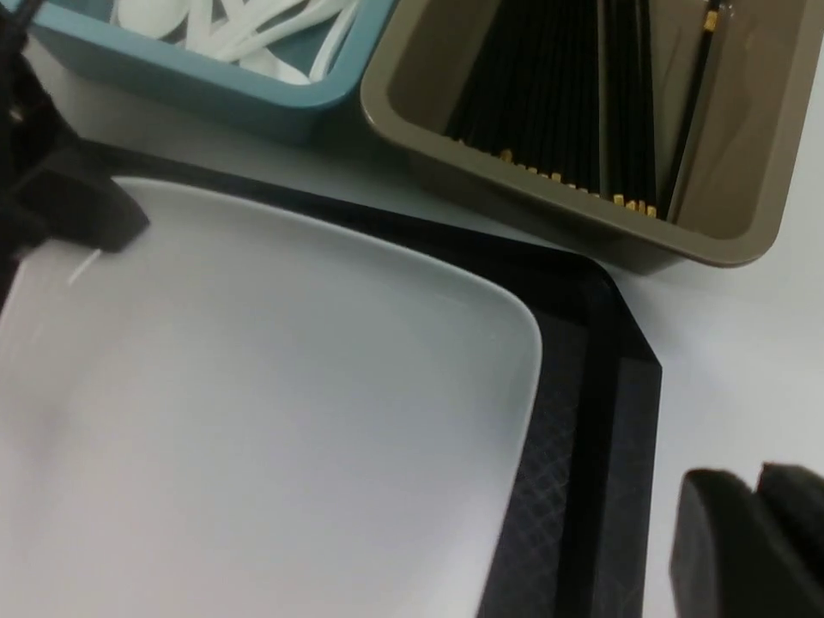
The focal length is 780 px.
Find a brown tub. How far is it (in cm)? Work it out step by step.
Position in the image: (756, 232)
Edges: (378, 133), (801, 133)
Size in the image = 801 − 378 = 423 px
Actual size ≈ 23.4 cm
Distance = focal length × actual size ÷ size in the image = 780 × 23.4 ÷ 423 = 43.1 cm
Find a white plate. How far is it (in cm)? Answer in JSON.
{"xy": [242, 413], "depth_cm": 40.3}
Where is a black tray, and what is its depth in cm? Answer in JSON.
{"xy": [586, 446], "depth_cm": 43.7}
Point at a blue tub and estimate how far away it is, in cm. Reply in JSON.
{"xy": [200, 87], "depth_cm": 41.9}
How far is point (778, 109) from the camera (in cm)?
44.1
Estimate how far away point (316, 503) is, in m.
0.395
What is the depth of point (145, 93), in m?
0.482
